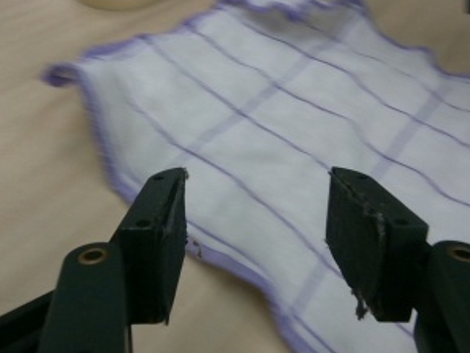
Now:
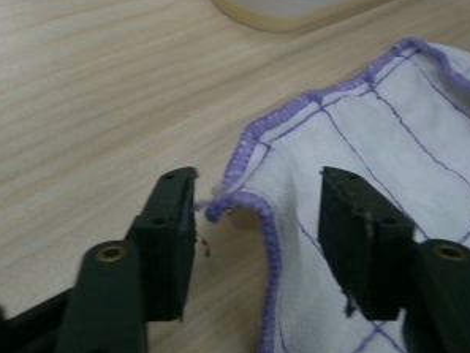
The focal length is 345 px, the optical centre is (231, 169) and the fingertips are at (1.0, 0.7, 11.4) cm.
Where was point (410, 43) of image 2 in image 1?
out of view
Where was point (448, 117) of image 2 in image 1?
[251, 38]
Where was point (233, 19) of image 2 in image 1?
[92, 7]
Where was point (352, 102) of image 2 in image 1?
[177, 38]
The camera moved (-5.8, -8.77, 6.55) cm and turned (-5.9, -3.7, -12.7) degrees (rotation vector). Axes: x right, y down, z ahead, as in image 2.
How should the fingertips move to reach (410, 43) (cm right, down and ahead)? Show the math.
Match in image 1: out of view, so can't triangulate
Depth ≈ 19.9 cm
Right of the camera ≈ 10.5 cm
Down from the camera ≈ -7.4 cm
Offset = (right, down, depth) − fingertips = (10.5, -7.4, 19.9) − (1.0, 0.7, 11.4) = (9.5, -8.1, 8.5) cm
If I closed now, would that point be between the fingertips? no
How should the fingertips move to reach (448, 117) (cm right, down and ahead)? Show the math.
Match in image 1: (251, 38)
Lens distortion: small
Corrected for the turn = (251, 38) rotated by (5.9, 3.7, 12.7) degrees = (309, 5)
Parallax in x = 309 − 448 = -139 px
Pixels from centre = 309 − 231 = 78 px
Depth = (focal length × move right − pixels from centre × move ahead) / parallax = (345 × (-5.8) − 78 × 6.55) / (-139) = (-2001 − 510.9) / (-139) = -2511.9 / (-139) = 18.1 cm
Right of the camera = (x − centre x) × depth / focal length = (448 − 231) × 18.1 / 345 = 11.4 cm
Down from the camera = (y − centre y) × depth / focal length = (117 − 169) × 18.1 / 345 = -2.7 cm
Offset = (right, down, depth) − fingertips = (11.4, -2.7, 18.1) − (1.0, 0.7, 11.4) = (10.4, -3.4, 6.7) cm
If I closed now, would that point be between the fingertips? no
